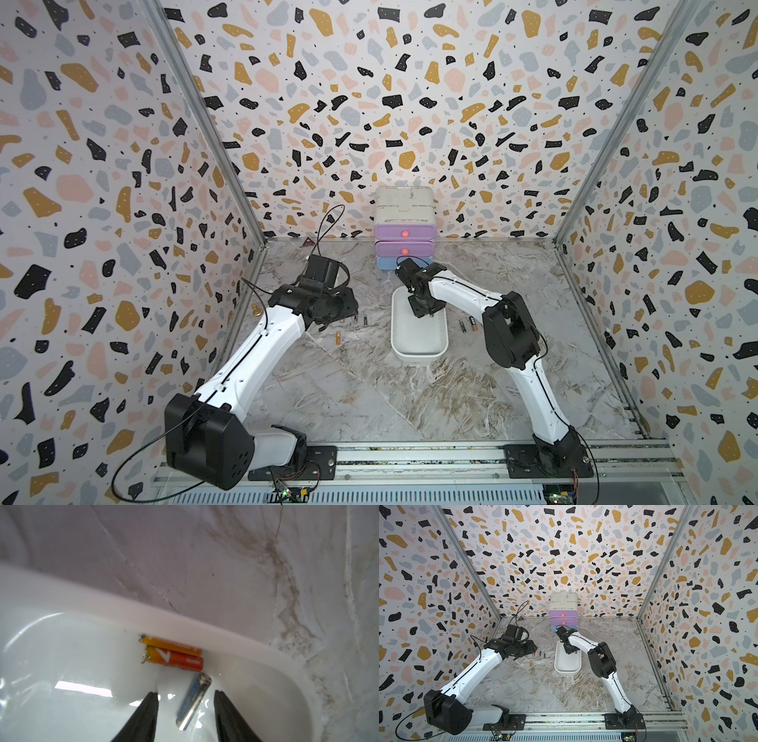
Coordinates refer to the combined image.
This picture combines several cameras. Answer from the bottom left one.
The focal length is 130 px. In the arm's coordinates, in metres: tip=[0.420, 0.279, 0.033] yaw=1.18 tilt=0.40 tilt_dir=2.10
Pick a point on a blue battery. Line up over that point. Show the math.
Blue battery: at (194, 701)
Where the gripper would land: (184, 688)
Gap right in the image ≈ 0.008 m
Gap up in the image ≈ -0.012 m
Image right, in the arm's axes = (cos(yaw), sin(yaw)) = (cos(1.18), sin(1.18)) = (0.381, 0.925)
Image up, in the arm's axes = (-sin(yaw), cos(yaw)) = (-0.925, 0.381)
Move = gap right × image right + gap up × image up = 0.008 × (0.381, 0.925) + (-0.012) × (-0.925, 0.381) = (0.014, 0.003) m
Goal = tip + move = (0.420, 0.279) + (0.014, 0.003) = (0.434, 0.282) m
Distance to move = √(0.014² + 0.003²) = 0.014 m
Lined up before moving (within 0.02 m)? 0.014 < 0.02, so yes
